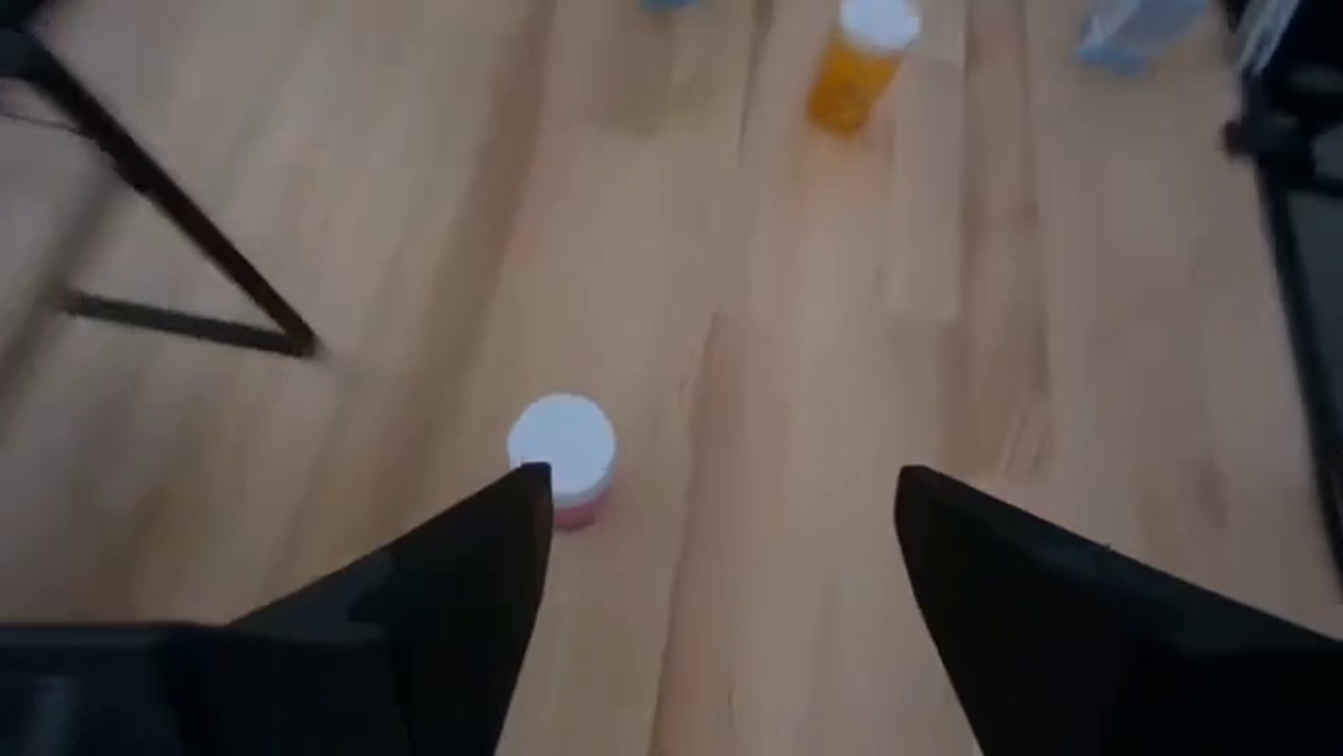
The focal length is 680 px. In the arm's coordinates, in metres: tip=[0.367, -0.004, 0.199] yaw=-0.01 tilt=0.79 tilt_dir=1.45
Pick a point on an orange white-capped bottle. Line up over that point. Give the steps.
Orange white-capped bottle: pixel (861, 55)
Where the gripper would land: (650, 627)
Gap right in the picture ≈ 0.102 m
Gap up in the picture ≈ 0.278 m
Picture right, in the arm's axes = (cos(yaw), sin(yaw)) = (cos(-0.01), sin(-0.01)) = (1.000, -0.010)
Picture up, in the arm's axes = (-sin(yaw), cos(yaw)) = (0.010, 1.000)
Move = gap right × picture right + gap up × picture up = 0.102 × (1.000, -0.010) + 0.278 × (0.010, 1.000) = (0.105, 0.277) m
New position = tip + move = (0.367, -0.004) + (0.105, 0.277) = (0.472, 0.273) m
Length of the move = √(0.105² + 0.277²) = 0.296 m
Lined up already (within 0.02 m)? 0.296 ≥ 0.02, so no
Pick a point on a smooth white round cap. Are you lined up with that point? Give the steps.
Smooth white round cap: pixel (561, 433)
Where the gripper would land: (650, 627)
Gap right in the picture ≈ -0.038 m
Gap up in the picture ≈ 0.059 m
Picture right, in the arm's axes = (cos(yaw), sin(yaw)) = (cos(-0.01), sin(-0.01)) = (1.000, -0.010)
Picture up, in the arm's axes = (-sin(yaw), cos(yaw)) = (0.010, 1.000)
Move = gap right × picture right + gap up × picture up = -0.038 × (1.000, -0.010) + 0.059 × (0.010, 1.000) = (-0.037, 0.059) m
New position = tip + move = (0.367, -0.004) + (-0.037, 0.059) = (0.330, 0.055) m
Length of the move = √((-0.037)² + 0.059²) = 0.070 m
Lined up (within 0.02 m)? 0.070 ≥ 0.02, so no
